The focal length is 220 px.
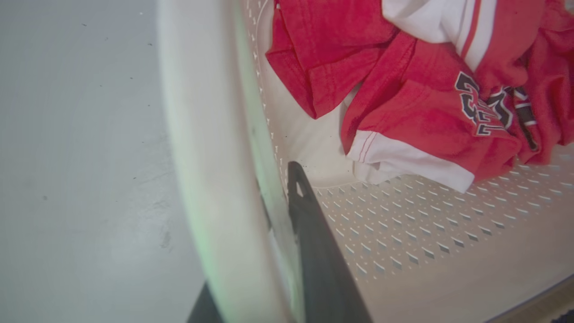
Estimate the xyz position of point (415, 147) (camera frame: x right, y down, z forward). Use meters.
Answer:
(0.118, -0.006, 0.201)

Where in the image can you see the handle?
[210, 179]

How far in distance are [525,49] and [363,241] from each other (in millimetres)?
184

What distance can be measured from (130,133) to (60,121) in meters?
0.066

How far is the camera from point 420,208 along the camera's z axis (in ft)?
0.647

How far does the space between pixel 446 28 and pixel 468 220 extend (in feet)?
0.496

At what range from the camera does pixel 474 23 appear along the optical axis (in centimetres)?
15.3

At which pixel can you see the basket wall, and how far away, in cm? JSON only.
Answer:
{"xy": [403, 233], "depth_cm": 17.8}

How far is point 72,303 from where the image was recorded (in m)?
0.250

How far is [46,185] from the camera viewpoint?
21.7 centimetres

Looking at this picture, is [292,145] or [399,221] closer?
[399,221]

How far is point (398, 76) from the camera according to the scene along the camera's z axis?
18.8 centimetres

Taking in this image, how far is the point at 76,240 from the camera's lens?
0.236 m

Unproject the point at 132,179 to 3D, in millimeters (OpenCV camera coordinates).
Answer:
(-159, 26, 224)

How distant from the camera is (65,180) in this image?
0.218 metres

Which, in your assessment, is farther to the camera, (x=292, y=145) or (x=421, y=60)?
(x=292, y=145)

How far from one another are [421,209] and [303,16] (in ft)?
0.663

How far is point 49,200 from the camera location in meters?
0.222
